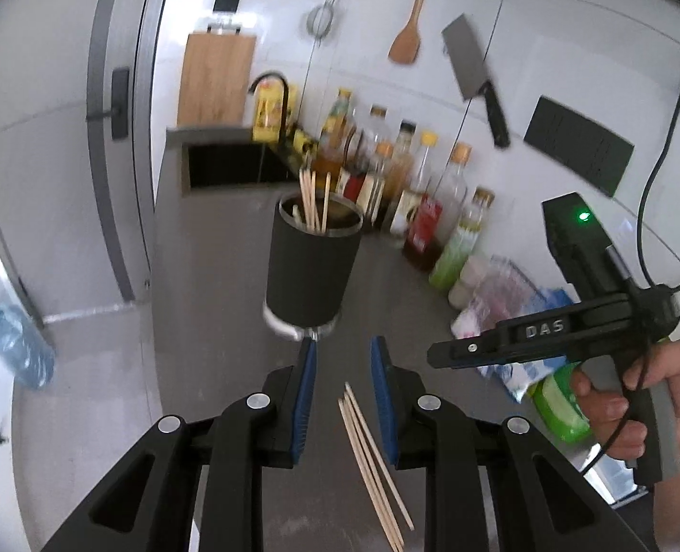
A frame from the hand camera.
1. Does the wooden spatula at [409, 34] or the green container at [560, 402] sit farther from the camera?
wooden spatula
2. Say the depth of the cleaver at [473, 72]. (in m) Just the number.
0.402
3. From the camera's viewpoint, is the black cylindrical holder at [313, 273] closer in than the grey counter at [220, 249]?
yes
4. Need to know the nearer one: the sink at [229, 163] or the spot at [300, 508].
spot at [300, 508]
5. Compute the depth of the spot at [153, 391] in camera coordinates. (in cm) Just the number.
104.3
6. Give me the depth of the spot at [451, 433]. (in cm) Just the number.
6.4
